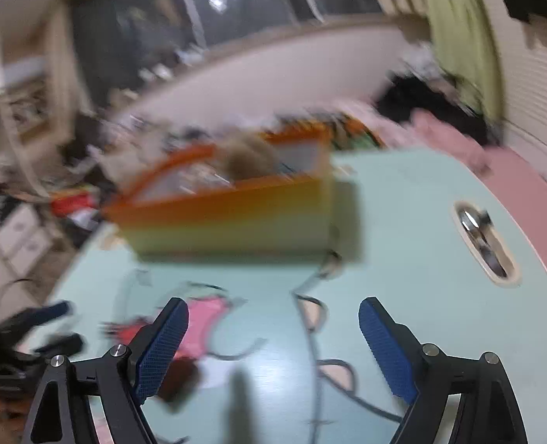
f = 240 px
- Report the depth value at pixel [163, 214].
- 210 millimetres
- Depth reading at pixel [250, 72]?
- 1276 millimetres
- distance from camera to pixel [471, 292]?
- 114 millimetres
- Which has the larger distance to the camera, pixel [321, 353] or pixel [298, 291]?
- Pixel [298, 291]
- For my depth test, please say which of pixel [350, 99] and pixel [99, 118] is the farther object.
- Pixel [99, 118]
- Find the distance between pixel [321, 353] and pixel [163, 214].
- 180 millimetres
